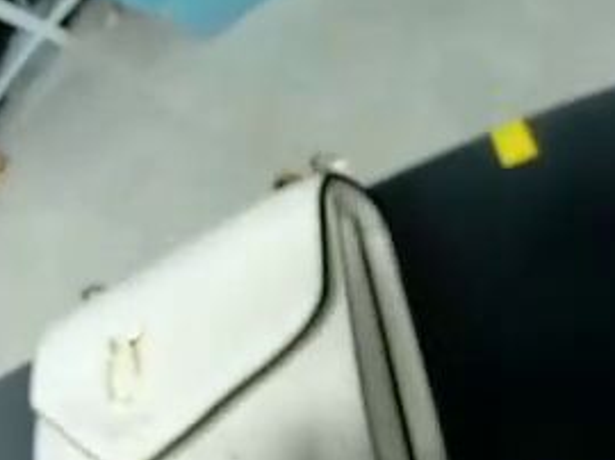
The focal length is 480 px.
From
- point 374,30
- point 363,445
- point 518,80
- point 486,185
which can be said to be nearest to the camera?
point 363,445

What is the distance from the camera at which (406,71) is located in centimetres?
114.8

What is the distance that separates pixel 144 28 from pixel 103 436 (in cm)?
220.3

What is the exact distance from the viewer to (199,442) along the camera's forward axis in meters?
0.144

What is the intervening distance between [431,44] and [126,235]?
1.156 metres

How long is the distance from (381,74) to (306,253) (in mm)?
1142

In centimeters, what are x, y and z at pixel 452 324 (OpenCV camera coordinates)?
(5.2, 3.4, 16.8)

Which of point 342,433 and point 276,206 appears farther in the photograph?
point 276,206

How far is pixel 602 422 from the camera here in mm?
128

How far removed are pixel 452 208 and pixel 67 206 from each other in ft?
6.930

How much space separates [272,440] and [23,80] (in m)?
3.597

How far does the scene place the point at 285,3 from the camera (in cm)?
148.3

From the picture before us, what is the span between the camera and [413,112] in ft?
3.626

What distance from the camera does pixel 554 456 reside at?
0.134 meters

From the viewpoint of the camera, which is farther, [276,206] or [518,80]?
[518,80]

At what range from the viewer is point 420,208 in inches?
7.39

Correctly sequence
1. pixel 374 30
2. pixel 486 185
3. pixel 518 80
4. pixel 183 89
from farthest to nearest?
pixel 183 89 > pixel 374 30 > pixel 518 80 > pixel 486 185

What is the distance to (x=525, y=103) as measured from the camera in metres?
0.958

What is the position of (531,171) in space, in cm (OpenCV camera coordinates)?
(8.2, -2.4, 16.6)

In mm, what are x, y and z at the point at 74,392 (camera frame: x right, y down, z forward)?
(-104, 68, 187)

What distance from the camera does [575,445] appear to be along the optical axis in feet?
0.431

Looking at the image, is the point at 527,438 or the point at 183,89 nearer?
the point at 527,438

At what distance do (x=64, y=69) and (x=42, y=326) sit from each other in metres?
1.480
